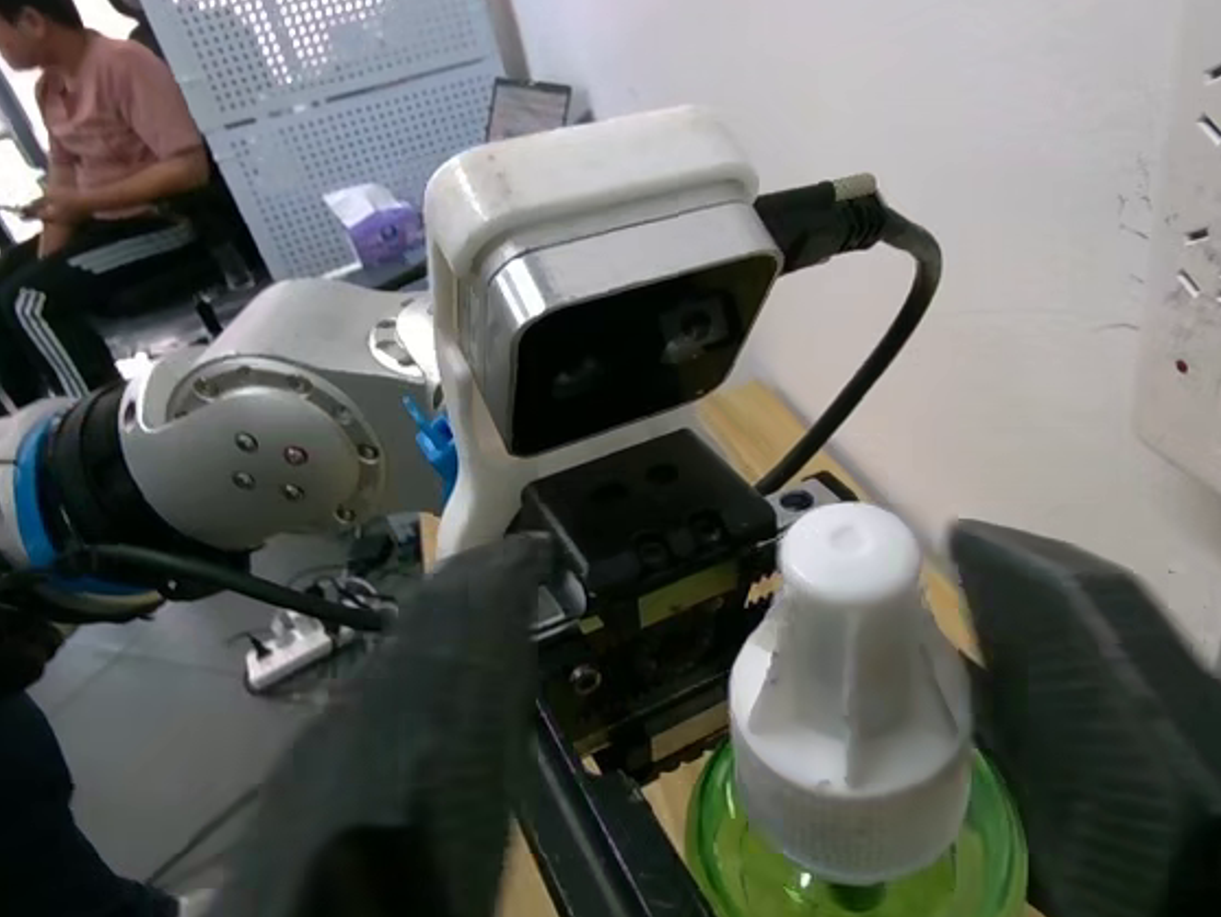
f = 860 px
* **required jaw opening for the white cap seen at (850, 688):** 27 mm.
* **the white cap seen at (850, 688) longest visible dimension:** 42 mm.
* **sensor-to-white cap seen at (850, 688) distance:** 88 mm.
